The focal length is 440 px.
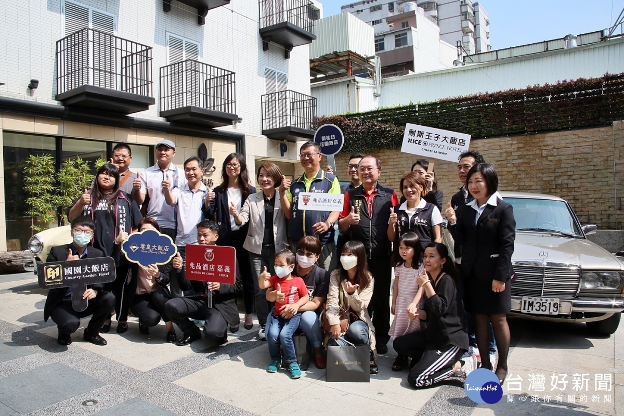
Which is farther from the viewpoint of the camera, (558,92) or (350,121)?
(350,121)

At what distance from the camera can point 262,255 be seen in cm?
489

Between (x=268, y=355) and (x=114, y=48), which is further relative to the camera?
(x=114, y=48)

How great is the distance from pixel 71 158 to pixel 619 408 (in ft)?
36.7

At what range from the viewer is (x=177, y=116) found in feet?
40.2

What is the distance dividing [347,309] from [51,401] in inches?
95.7

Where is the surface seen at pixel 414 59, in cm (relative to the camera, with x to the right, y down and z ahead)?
(719, -1048, 3094)

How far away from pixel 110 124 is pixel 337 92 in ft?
35.2

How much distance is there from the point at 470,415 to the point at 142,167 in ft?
36.7

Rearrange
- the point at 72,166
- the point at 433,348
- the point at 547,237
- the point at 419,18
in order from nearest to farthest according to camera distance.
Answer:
the point at 433,348 → the point at 547,237 → the point at 72,166 → the point at 419,18

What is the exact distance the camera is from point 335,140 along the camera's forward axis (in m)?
7.46

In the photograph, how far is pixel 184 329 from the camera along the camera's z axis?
4562mm

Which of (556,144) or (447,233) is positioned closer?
(447,233)

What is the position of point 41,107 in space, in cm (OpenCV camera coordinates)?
(-599, -222, 976)

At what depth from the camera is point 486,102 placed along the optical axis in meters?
14.3

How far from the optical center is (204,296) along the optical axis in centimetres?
463

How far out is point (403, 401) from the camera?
129 inches

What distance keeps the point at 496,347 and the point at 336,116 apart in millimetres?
14217

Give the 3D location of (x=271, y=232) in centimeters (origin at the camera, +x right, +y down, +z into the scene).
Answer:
(-45, 28, 490)

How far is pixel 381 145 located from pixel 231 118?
5777mm

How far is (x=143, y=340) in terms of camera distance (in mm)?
4688

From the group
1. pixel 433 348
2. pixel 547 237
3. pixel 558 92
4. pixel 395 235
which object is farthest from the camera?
pixel 558 92

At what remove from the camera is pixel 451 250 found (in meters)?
4.94
